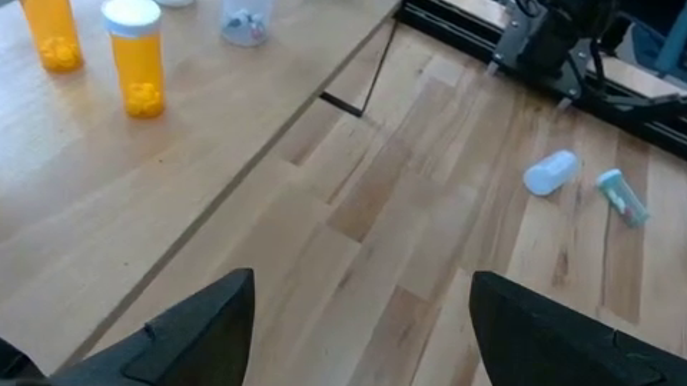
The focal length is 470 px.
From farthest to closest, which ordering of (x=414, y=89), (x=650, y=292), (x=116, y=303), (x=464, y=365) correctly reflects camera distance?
(x=414, y=89)
(x=650, y=292)
(x=464, y=365)
(x=116, y=303)

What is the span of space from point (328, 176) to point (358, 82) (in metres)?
0.160

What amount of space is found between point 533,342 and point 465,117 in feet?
1.699

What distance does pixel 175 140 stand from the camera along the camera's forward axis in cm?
25.3

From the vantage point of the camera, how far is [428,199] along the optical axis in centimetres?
47.3

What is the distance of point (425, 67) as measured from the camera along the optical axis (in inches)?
24.36

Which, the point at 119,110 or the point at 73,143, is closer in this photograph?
the point at 73,143

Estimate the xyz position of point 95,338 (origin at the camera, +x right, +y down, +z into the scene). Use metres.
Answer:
(-0.102, 0.060, 0.184)

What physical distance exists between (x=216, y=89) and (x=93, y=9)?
0.356 feet

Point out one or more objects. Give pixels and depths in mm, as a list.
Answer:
- shelf (85, 166): 229 mm

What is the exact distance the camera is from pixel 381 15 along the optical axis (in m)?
0.387

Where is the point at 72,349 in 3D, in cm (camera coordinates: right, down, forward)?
(-10.7, 6.2, 17.5)

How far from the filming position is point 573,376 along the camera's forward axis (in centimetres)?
7.1

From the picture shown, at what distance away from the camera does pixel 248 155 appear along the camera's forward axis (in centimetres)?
25.8

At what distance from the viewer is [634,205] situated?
52.1 cm

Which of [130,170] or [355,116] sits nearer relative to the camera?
[130,170]

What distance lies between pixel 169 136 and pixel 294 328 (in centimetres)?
17.9

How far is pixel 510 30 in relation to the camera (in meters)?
0.675
